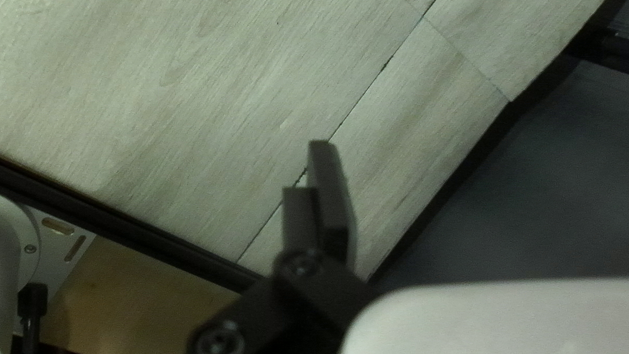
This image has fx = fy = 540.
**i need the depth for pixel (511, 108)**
Around 0.636 metres.

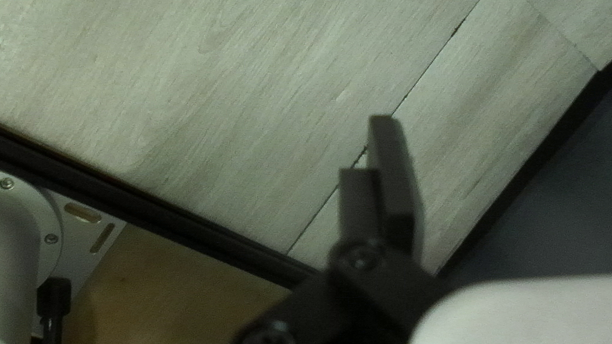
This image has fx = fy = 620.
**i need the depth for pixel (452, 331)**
Around 0.078 metres.

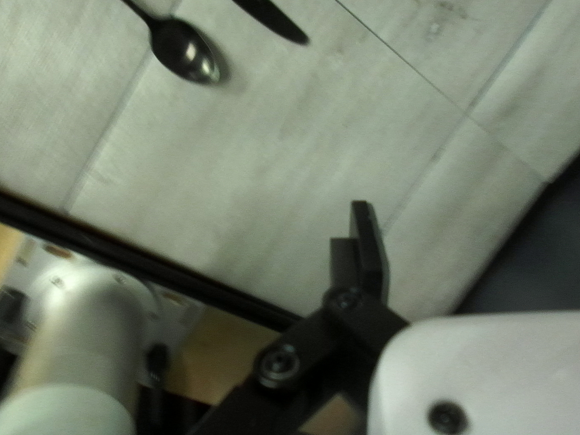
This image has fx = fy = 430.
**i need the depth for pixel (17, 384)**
Around 0.306 metres.

